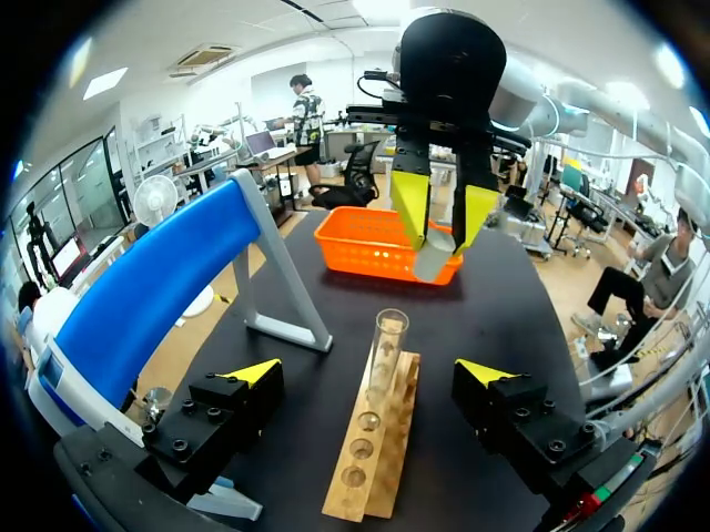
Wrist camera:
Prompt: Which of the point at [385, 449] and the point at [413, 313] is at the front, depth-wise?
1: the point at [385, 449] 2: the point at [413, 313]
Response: 1

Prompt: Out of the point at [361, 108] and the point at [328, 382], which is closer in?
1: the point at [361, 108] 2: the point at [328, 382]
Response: 1

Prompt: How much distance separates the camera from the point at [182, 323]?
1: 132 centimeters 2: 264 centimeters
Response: 1

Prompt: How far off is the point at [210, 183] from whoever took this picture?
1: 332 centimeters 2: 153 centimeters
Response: 1

